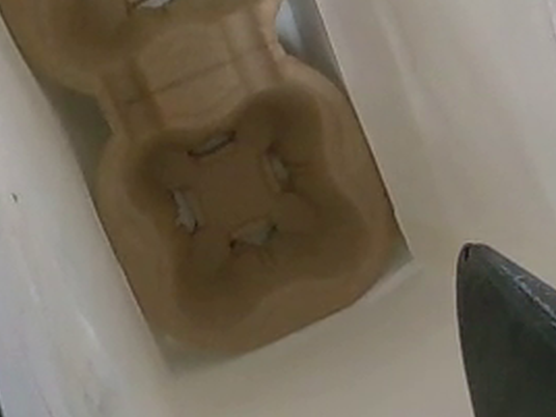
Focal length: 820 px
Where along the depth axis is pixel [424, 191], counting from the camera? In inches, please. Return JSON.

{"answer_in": 10.9}

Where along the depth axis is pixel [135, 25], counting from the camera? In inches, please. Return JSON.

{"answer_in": 11.6}

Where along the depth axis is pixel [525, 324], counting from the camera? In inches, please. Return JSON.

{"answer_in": 4.3}

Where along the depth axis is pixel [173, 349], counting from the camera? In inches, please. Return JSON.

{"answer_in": 12.4}

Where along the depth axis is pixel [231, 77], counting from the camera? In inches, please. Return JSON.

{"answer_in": 11.9}

